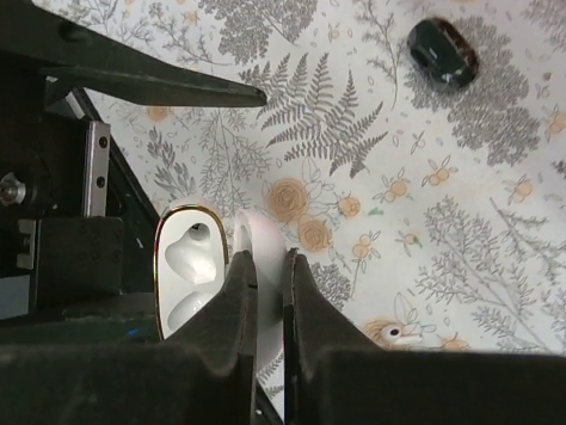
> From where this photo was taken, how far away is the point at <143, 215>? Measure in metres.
Depth: 0.476 metres.
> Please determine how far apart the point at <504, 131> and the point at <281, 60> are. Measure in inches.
Around 8.2 inches, point to point.
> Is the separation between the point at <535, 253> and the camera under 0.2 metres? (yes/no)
No.
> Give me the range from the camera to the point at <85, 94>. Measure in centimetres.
The point at <85, 94> sits about 52.3 centimetres away.
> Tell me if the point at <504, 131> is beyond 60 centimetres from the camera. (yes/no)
No.
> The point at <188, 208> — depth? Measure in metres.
It's roughly 0.148 metres from the lens.
